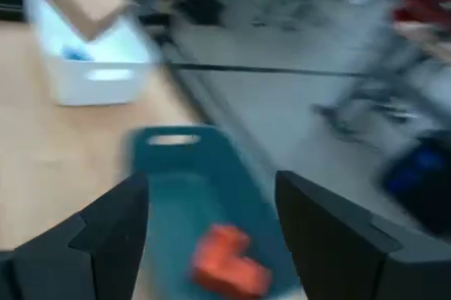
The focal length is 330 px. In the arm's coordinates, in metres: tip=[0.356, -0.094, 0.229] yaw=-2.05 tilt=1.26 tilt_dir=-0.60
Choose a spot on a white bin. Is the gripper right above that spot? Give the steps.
White bin: pixel (103, 80)
Where the gripper would land: below the picture
Error right in the picture ≈ -0.054 m
Error up in the picture ≈ 0.310 m
Picture right, in the arm's axes = (cos(yaw), sin(yaw)) = (cos(-2.05), sin(-2.05)) = (-0.461, -0.887)
Picture up, in the arm's axes = (-sin(yaw), cos(yaw)) = (0.887, -0.461)
Move = error right × picture right + error up × picture up = -0.054 × (-0.461, -0.887) + 0.310 × (0.887, -0.461) = (0.300, -0.095) m
Target = tip + move = (0.356, -0.094) + (0.300, -0.095) = (0.656, -0.189) m
Length of the move = √(0.300² + (-0.095)²) = 0.315 m
Lined up (within 0.02 m)? 0.315 ≥ 0.02, so no
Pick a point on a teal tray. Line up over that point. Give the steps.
Teal tray: pixel (205, 193)
Where the gripper would land: below the picture
Error right in the picture ≈ 0.107 m
Error up in the picture ≈ 0.202 m
Picture right, in the arm's axes = (cos(yaw), sin(yaw)) = (cos(-2.05), sin(-2.05)) = (-0.461, -0.887)
Picture up, in the arm's axes = (-sin(yaw), cos(yaw)) = (0.887, -0.461)
Move = error right × picture right + error up × picture up = 0.107 × (-0.461, -0.887) + 0.202 × (0.887, -0.461) = (0.130, -0.188) m
Target = tip + move = (0.356, -0.094) + (0.130, -0.188) = (0.486, -0.282) m
Length of the move = √(0.130² + (-0.188)²) = 0.229 m
Lined up before moving (within 0.02 m)? 0.229 ≥ 0.02, so no
